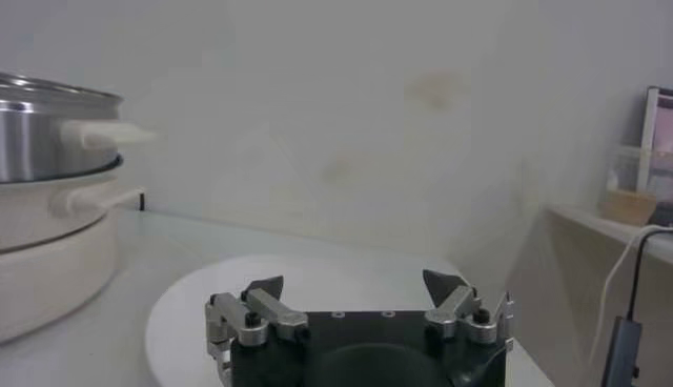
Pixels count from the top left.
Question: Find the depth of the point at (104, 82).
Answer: 62.5 cm from the camera.

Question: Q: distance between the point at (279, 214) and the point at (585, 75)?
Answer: 64.0 cm

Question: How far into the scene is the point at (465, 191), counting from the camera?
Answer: Its depth is about 69.3 cm.

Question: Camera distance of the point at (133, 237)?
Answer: Depth: 55.7 cm.

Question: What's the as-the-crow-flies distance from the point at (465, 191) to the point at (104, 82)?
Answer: Looks like 71.1 cm.

